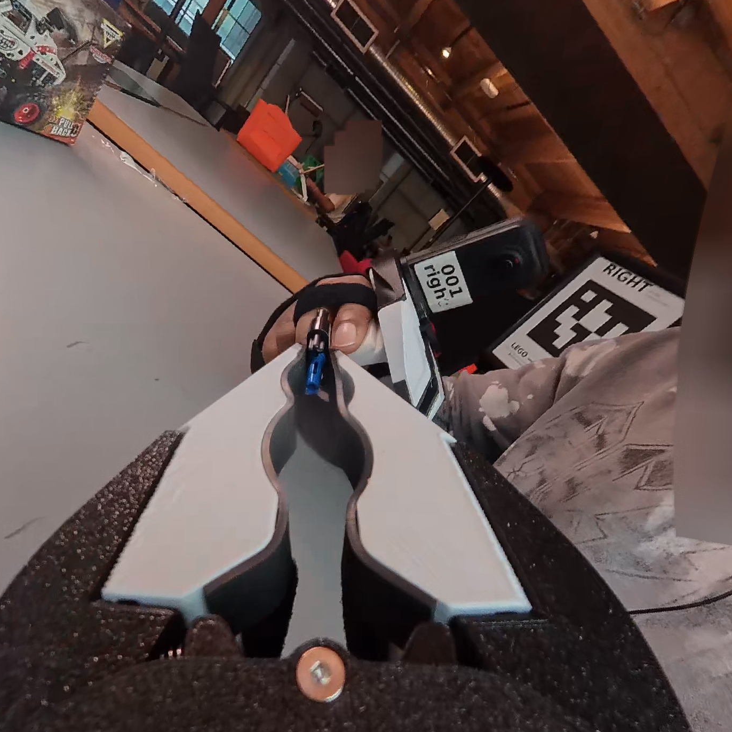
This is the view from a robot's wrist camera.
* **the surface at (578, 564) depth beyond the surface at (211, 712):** 2.8 cm.
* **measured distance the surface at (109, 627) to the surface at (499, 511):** 6.6 cm.
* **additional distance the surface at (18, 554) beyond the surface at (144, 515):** 6.9 cm.
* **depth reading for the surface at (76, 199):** 39.4 cm.
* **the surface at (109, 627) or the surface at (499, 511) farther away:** The surface at (499, 511).
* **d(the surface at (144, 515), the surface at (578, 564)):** 7.3 cm.
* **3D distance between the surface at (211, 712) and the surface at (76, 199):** 48.0 cm.
